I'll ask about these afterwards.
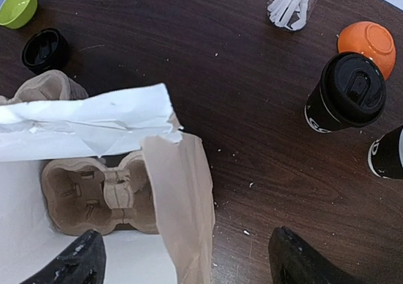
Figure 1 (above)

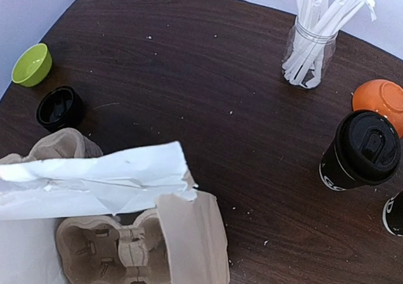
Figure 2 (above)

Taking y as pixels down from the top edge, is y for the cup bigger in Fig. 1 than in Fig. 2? no
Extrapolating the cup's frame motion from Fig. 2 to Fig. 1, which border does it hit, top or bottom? top
